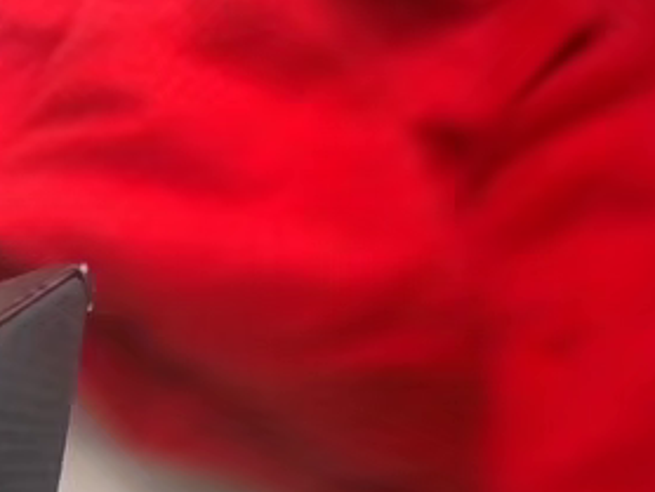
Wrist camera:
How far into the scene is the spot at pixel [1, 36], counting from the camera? That's 8.2 inches.
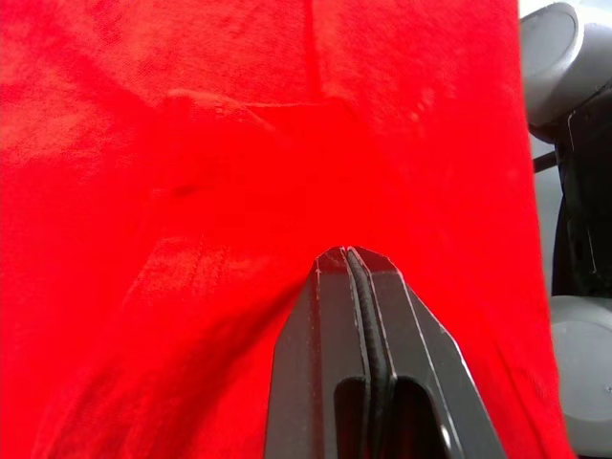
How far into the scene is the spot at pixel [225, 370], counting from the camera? That's 3.3 inches.
